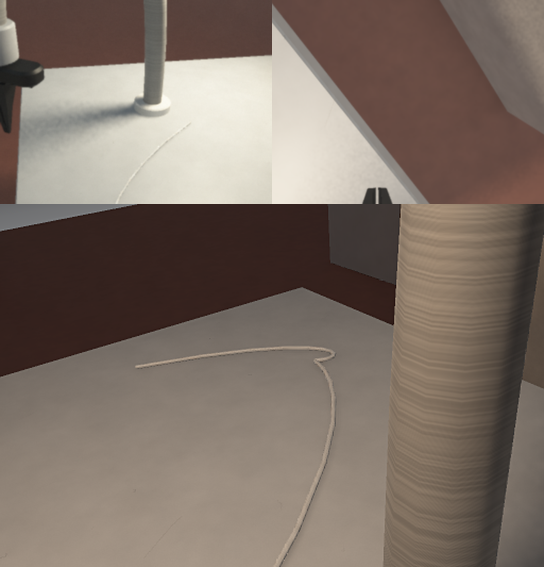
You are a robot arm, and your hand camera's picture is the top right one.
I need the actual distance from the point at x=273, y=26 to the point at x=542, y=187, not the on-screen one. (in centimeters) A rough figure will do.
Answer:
114 cm or so.
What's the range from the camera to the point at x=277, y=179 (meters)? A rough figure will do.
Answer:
Its depth is about 0.22 m.
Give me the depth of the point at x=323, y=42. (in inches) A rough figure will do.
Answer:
It's about 31 in away.
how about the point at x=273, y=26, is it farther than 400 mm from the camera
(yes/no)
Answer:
no
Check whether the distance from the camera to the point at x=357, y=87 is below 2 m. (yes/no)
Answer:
yes
